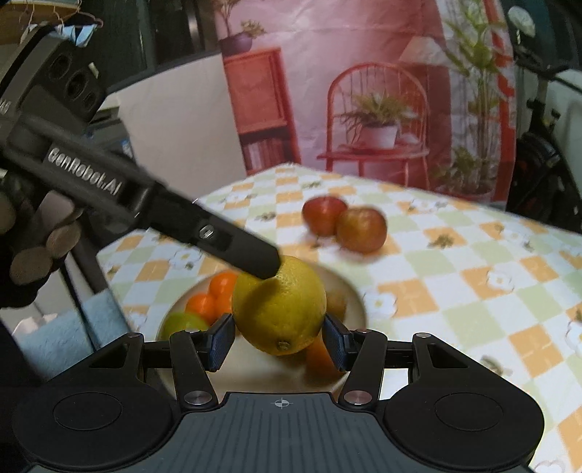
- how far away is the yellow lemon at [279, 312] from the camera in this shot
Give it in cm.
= 12.4
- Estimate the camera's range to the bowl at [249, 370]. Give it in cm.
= 22.2
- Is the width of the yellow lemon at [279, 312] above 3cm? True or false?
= True.
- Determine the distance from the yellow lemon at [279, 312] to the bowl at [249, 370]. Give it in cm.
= 12.5
